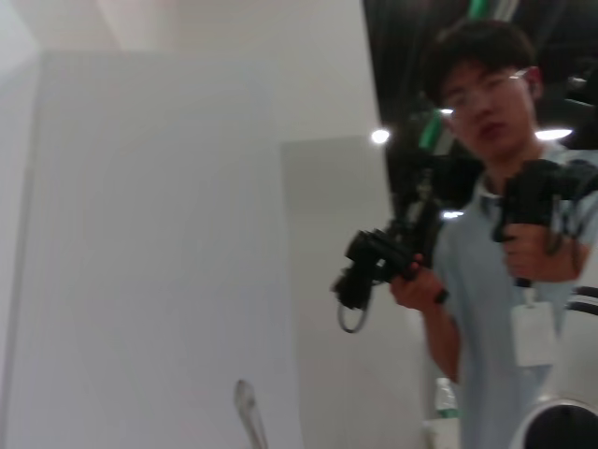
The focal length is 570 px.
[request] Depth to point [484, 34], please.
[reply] Roughly 97.9 cm.
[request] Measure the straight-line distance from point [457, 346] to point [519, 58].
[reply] Roughly 53.6 cm.
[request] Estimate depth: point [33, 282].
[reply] Roughly 78.6 cm.
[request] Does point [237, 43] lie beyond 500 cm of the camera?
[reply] No.
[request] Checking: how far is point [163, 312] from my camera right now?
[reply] Roughly 79.7 cm.
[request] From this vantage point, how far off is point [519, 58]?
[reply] Roughly 98.8 cm.
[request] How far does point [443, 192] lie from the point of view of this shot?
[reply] Roughly 129.4 cm.
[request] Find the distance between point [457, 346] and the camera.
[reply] Roughly 109.8 cm.
